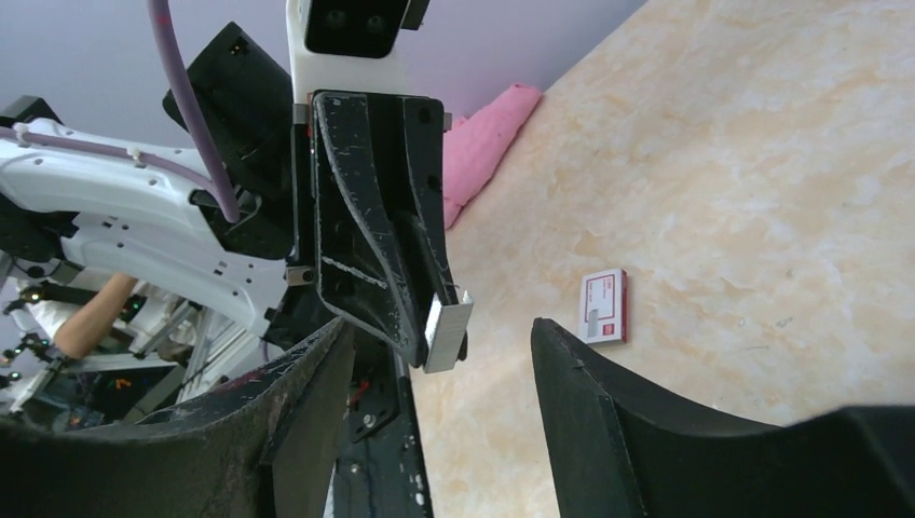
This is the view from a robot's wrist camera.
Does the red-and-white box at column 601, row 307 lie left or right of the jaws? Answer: right
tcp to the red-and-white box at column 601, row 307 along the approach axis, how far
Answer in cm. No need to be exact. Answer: 15
